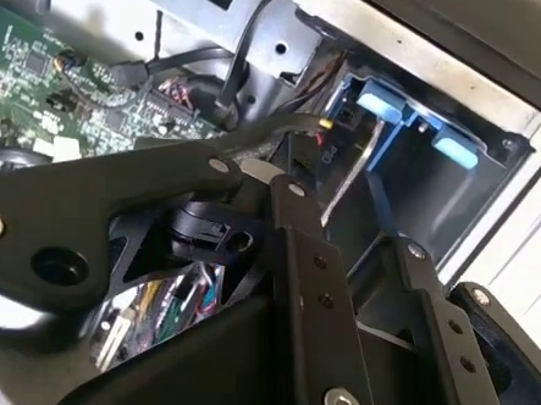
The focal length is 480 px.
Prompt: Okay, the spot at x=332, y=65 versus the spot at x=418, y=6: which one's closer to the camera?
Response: The spot at x=418, y=6.

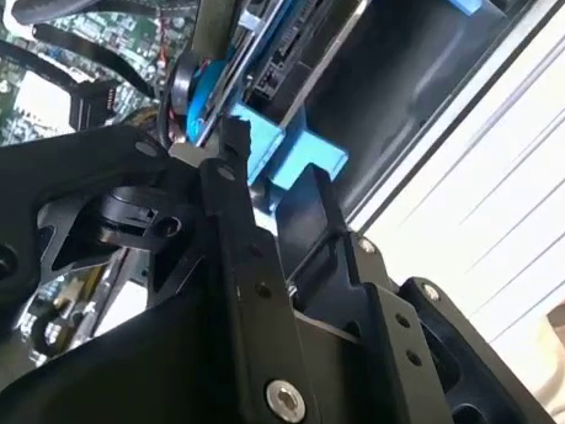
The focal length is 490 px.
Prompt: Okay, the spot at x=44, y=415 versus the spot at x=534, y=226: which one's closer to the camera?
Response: The spot at x=44, y=415.

